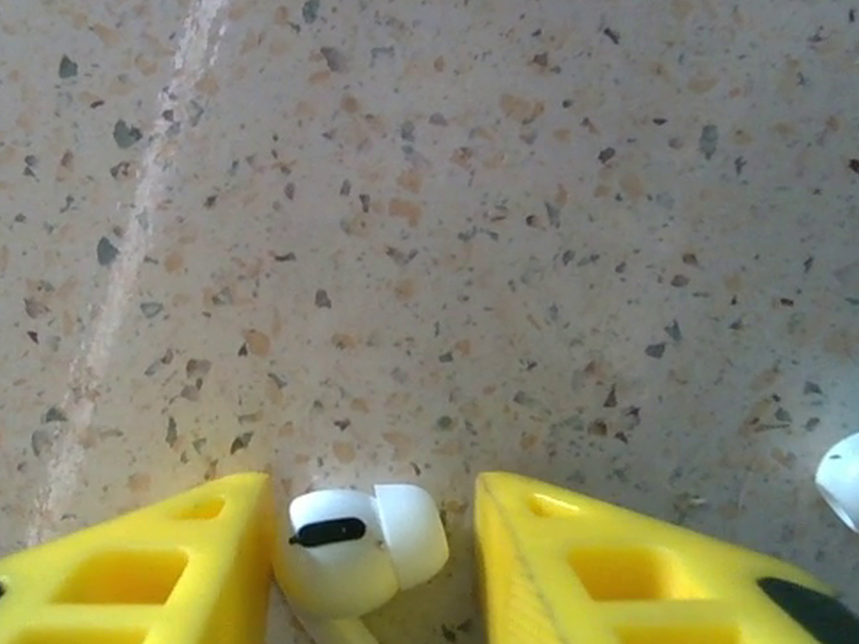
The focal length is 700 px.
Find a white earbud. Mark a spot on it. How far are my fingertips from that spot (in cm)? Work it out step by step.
Where the fingertips would meet: pixel (372, 508), depth ≈ 9.3 cm
White earbud: pixel (349, 549), depth ≈ 8.4 cm
Forward = object depth - fingertip depth = 8.4 - 9.3 = -0.9 cm
Right of the fingertips ≈ -0.3 cm
Down from the fingertips ≈ 0.1 cm
Total distance = √(forward² + right² + down²) = √((-0.9)² + (-0.3)² + 0.1²) = 1.0 cm
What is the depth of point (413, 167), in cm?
9.5
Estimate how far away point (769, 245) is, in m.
0.093
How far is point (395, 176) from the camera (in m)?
0.095
